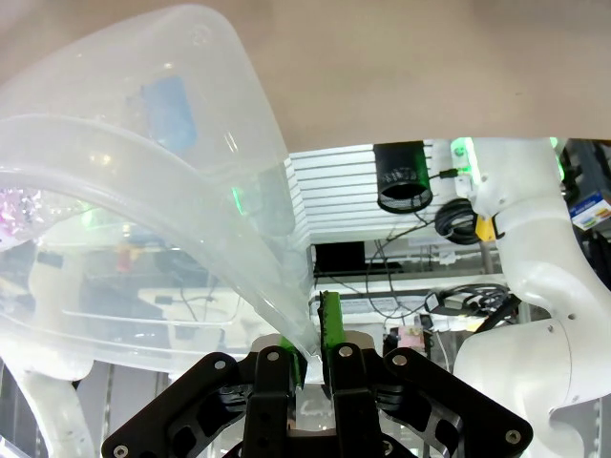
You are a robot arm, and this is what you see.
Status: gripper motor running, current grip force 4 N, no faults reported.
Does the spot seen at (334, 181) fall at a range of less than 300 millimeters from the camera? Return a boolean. false
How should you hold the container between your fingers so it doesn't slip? Grip its rim firmly
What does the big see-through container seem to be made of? Clear plastic
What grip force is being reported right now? 4 N
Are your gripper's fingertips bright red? No, they're green
